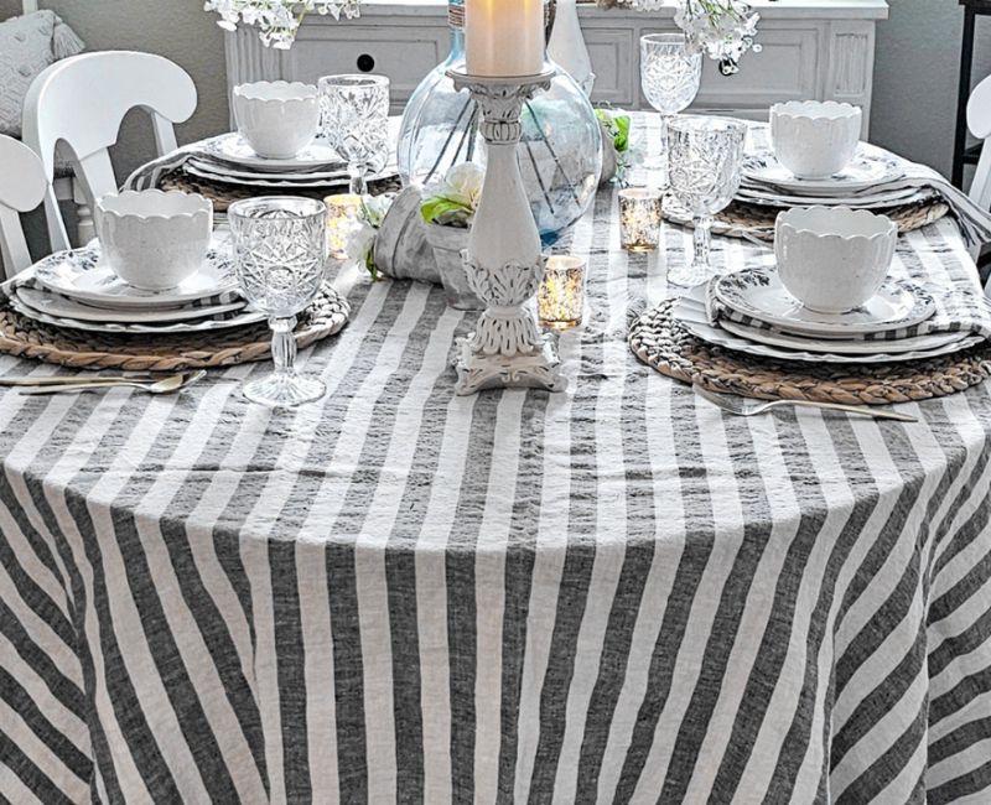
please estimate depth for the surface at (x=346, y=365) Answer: around 2.08 m
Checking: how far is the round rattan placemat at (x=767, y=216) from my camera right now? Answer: around 2.53 m
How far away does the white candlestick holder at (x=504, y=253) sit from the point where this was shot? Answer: around 2.00 m
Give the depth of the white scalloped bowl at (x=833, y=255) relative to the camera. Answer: around 2.06 m
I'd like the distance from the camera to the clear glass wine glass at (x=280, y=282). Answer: around 1.97 m
